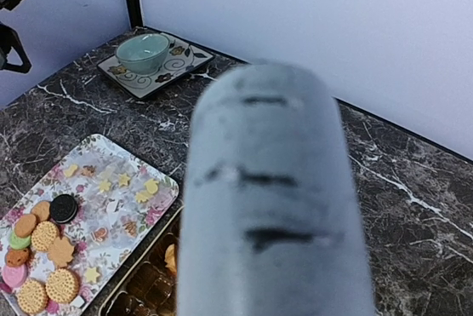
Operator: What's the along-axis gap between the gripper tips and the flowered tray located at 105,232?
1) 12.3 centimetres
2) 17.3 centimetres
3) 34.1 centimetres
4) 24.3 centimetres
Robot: 2) 17.3 centimetres
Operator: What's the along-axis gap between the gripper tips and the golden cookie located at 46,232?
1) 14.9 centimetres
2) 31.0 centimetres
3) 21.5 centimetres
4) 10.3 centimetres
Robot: 1) 14.9 centimetres
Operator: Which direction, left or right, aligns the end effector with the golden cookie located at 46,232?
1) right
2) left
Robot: 2) left
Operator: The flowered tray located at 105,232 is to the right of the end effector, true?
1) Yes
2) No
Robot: 2) No
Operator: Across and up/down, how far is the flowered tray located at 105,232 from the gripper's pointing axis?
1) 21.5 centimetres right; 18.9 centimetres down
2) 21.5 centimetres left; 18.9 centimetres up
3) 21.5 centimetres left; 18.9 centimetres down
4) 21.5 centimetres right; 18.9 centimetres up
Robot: 3) 21.5 centimetres left; 18.9 centimetres down
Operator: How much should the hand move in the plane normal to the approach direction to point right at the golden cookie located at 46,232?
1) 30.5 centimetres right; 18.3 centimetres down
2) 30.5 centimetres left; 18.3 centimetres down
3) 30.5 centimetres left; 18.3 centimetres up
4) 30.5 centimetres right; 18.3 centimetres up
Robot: 2) 30.5 centimetres left; 18.3 centimetres down
